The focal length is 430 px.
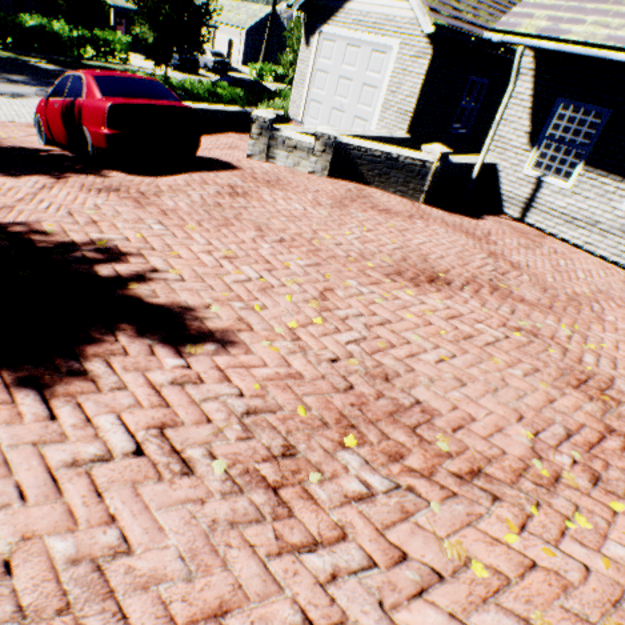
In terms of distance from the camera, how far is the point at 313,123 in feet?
46.0

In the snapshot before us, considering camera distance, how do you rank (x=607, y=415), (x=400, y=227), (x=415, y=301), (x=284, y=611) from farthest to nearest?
(x=400, y=227) > (x=415, y=301) > (x=607, y=415) > (x=284, y=611)

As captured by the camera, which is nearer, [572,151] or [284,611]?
[284,611]

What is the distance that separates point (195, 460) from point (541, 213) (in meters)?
9.38

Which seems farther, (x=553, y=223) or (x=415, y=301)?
(x=553, y=223)

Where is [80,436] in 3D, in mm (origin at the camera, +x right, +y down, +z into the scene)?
(-1484, 777, 2710)

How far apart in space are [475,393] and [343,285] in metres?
1.82

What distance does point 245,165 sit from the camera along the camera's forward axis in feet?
26.9

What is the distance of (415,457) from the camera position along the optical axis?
3245 millimetres

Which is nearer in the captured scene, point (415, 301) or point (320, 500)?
point (320, 500)

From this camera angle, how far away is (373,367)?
3.95 metres

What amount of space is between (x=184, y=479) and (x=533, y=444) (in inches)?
111

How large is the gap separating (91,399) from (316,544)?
5.77 feet

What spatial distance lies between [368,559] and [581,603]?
1284mm

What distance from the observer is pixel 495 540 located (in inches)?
114

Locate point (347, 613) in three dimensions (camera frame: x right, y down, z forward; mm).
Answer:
(163, 1501, 2316)

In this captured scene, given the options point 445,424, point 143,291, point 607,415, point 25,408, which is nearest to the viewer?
point 25,408

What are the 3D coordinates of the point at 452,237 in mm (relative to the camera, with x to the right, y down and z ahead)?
(2423, -1343, 7539)

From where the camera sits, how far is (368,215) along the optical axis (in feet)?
23.8

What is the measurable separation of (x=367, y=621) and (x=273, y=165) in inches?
309

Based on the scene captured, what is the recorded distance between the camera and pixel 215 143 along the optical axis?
435 inches

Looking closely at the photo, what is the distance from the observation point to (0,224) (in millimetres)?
4553

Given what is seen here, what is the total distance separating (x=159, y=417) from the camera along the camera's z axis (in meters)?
2.97
